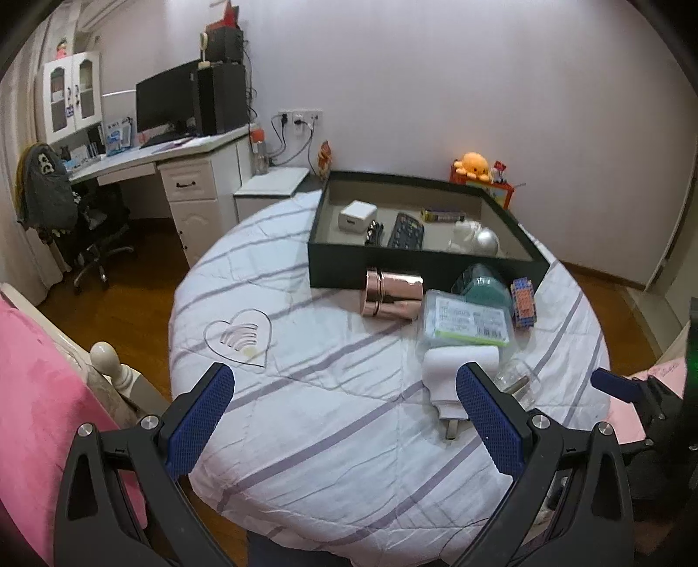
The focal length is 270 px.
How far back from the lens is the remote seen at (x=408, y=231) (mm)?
Estimated at 345 mm.

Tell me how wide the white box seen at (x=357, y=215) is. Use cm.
Looks like 4.8 cm.

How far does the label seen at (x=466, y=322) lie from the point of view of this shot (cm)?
Maybe 21.4 cm.

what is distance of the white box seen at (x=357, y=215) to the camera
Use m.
0.362 m from the camera.

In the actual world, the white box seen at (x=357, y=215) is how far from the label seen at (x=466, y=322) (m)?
Straight line: 0.215 m.

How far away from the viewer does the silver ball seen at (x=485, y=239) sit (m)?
It's 0.301 m away.

